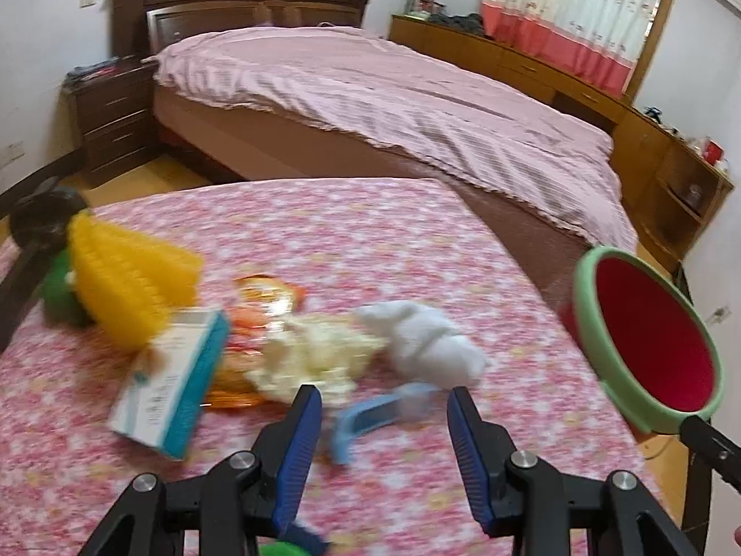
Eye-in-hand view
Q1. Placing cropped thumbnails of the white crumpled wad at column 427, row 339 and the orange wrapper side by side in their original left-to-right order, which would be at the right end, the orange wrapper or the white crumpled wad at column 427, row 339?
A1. the white crumpled wad

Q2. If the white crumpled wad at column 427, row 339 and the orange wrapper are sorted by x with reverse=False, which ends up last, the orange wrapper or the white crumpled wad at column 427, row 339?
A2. the white crumpled wad

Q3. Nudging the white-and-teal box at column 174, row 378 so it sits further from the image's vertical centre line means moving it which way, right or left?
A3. left

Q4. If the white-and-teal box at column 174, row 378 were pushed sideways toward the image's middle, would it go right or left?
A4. right

